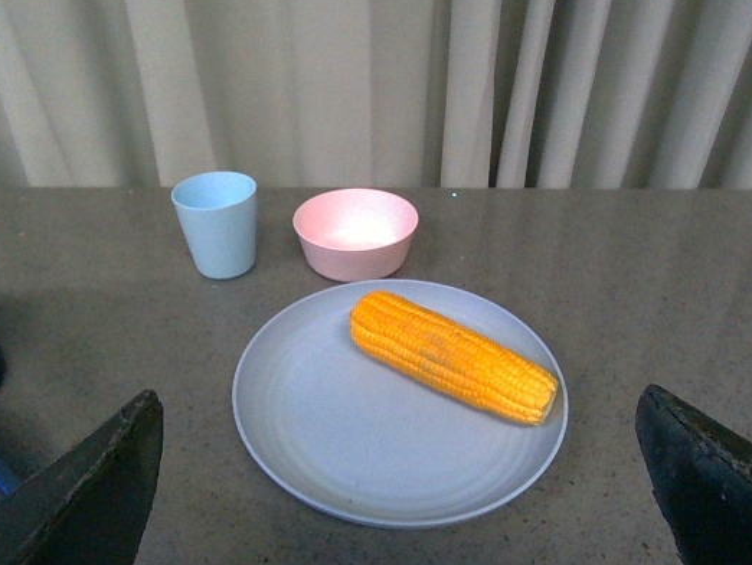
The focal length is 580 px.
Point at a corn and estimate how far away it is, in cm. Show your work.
Location: (412, 339)
Opposite edges: (354, 310), (549, 408)
Apparent size = √((549 − 354)² + (408 − 310)²) = 218 px
Real size ≈ 15.3 cm
Distance = focal length × real size / apparent size = 580 × 15.3 / 218 = 40.7 cm
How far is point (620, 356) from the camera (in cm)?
45.5
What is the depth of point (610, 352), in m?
0.46
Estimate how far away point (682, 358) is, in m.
0.45
